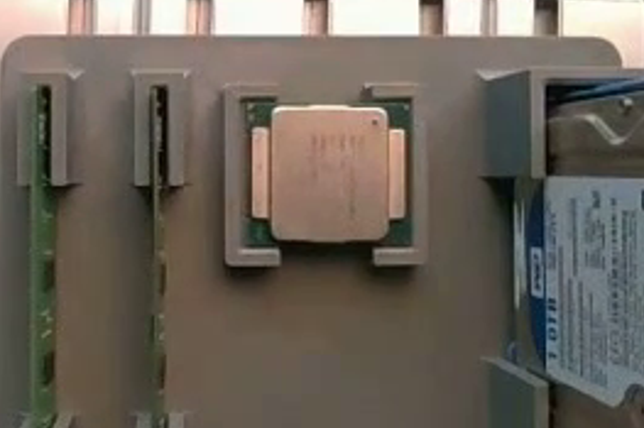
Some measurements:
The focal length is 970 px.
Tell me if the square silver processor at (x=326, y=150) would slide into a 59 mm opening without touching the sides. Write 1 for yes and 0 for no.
1
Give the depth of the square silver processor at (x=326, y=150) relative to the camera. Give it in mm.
306 mm
